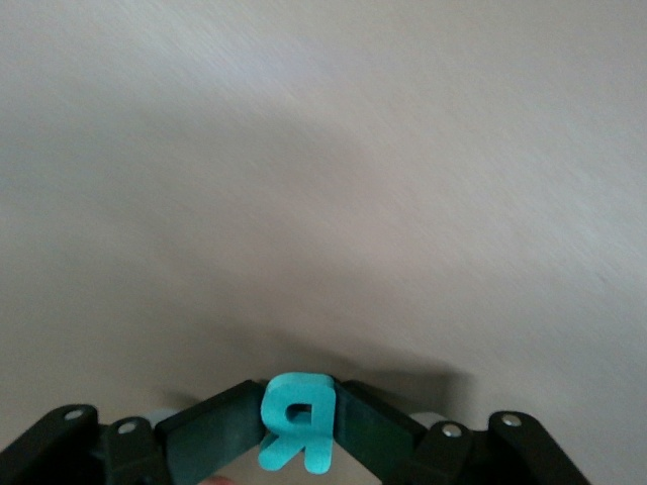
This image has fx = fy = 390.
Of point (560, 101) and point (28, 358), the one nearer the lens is point (560, 101).
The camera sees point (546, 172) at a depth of 12 cm.
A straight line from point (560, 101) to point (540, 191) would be 3 cm long.
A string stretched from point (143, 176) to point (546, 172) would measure 13 cm.
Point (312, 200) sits 13 cm from the camera.
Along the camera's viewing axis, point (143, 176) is 13 cm out.
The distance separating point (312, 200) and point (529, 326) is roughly 8 cm.
